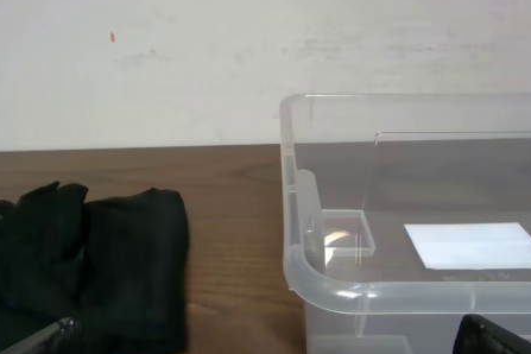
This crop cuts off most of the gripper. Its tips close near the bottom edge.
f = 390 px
- How far ahead of your fingertips is the black garment @ x=0, y=266, counting only the way the gripper faces?
Options: 0.305 m | 0.164 m
- 0.164 m
- need to line the fingers up with the container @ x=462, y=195, which way, left or right?
Options: left | right
- right
- How much farther forward along the approach axis is the container than the fingertips?
Options: 0.572 m | 0.308 m
- 0.308 m
